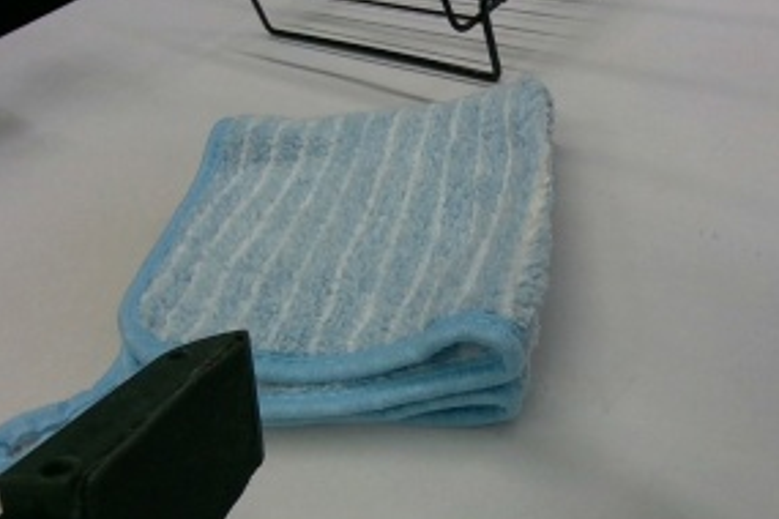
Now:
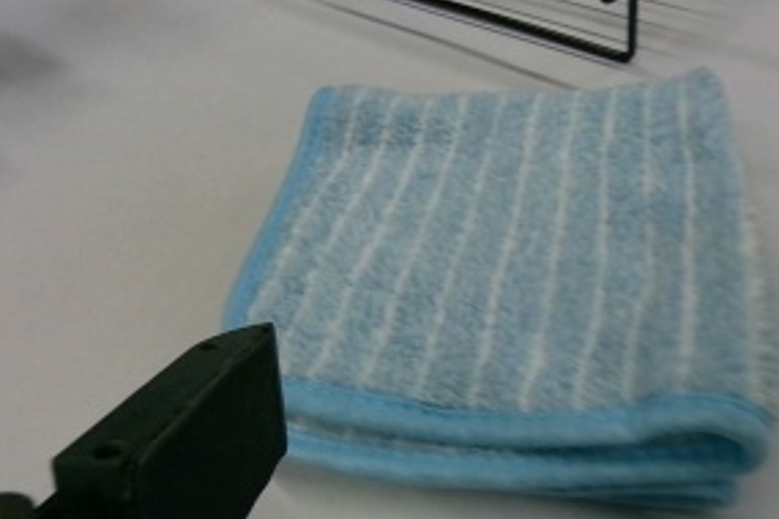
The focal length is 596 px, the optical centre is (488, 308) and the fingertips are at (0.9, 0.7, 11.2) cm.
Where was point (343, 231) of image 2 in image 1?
[228, 230]
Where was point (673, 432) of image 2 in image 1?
[445, 347]
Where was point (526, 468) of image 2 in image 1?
[351, 397]
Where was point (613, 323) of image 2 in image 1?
[428, 278]
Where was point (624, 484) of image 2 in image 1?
[423, 400]
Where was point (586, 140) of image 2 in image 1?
[435, 142]
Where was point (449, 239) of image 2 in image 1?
[313, 228]
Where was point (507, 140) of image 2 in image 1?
[371, 148]
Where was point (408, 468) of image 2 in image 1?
[261, 407]
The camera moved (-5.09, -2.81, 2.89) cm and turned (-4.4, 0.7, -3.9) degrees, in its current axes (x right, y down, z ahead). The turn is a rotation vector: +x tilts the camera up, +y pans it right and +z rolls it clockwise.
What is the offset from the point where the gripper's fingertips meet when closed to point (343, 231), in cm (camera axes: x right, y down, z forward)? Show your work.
In image 1: (228, 230)
Lens distortion: small
Corrected for the turn = (228, 230) rotated by (4.4, -0.7, 3.9) degrees = (223, 164)
Parallax in x = 223 − 343 = -120 px
Pixels from centre = 223 − 488 = -265 px
Depth = (focal length × move right − pixels from centre × move ahead) / parallax = (596 × (-5.09) − (-265) × 2.89) / (-120) = (-3033.64 − (-765.85)) / (-120) = -2267.79 / (-120) = 18.9 cm
Right of the camera = (x − centre x) × depth / focal length = (343 − 488) × 18.9 / 596 = -4.6 cm
Down from the camera = (y − centre y) × depth / focal length = (231 − 308) × 18.9 / 596 = -2.4 cm
Offset = (right, down, depth) − fingertips = (-4.6, -2.4, 18.9) − (0.9, 0.7, 11.2) = (-5.5, -3.1, 7.7) cm
If I closed now, would that point be between the fingertips? no
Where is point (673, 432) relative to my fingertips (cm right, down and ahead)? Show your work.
In image 1: (445, 347)
Lens distortion: small
Corrected for the turn = (445, 347) rotated by (4.4, -0.7, 3.9) degrees = (437, 298)
Parallax in x = 437 − 673 = -236 px
Pixels from centre = 437 − 488 = -51 px
Depth = (focal length × move right − pixels from centre × move ahead) / parallax = (596 × (-5.09) − (-51) × 2.89) / (-236) = (-3033.64 − (-147.39)) / (-236) = -2886.25 / (-236) = 12.2 cm
Right of the camera = (x − centre x) × depth / focal length = (673 − 488) × 12.2 / 596 = 3.8 cm
Down from the camera = (y − centre y) × depth / focal length = (432 − 308) × 12.2 / 596 = 2.5 cm
Offset = (right, down, depth) − fingertips = (3.8, 2.5, 12.2) − (0.9, 0.7, 11.2) = (2.9, 1.8, 1.0) cm
If I closed now, would that point be between the fingertips? no
